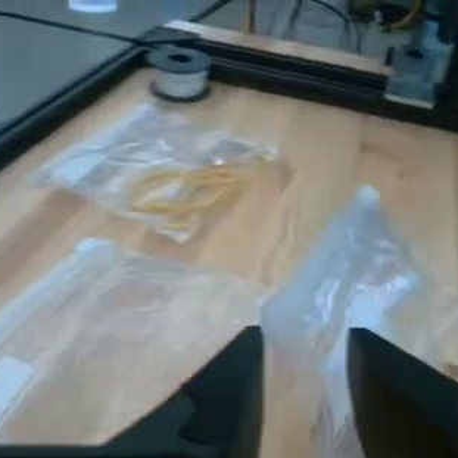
- range to the small spool: 50 cm
- width across the small spool: 5 cm
